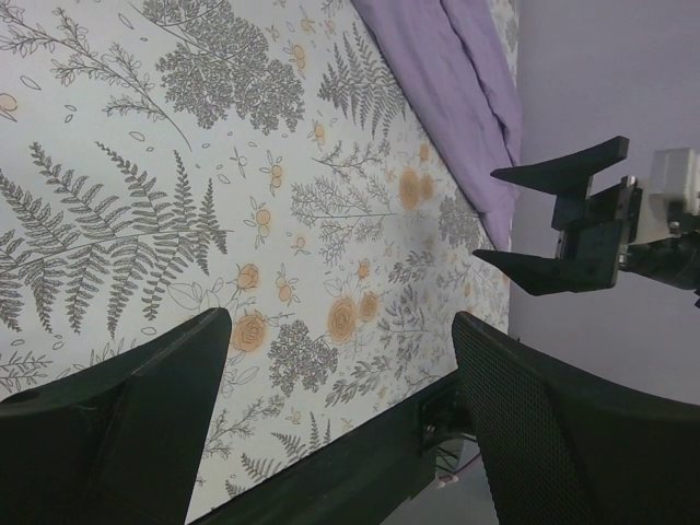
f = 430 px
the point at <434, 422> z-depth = 540 millimeters
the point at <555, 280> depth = 393 millimeters
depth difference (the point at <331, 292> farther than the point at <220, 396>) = 87 millimeters
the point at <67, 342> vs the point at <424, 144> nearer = the point at <67, 342>
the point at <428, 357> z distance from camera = 527 millimeters
